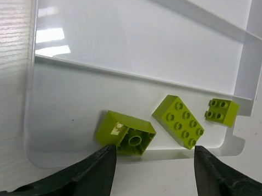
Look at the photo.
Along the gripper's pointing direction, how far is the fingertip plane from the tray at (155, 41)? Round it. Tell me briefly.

About 5 inches.

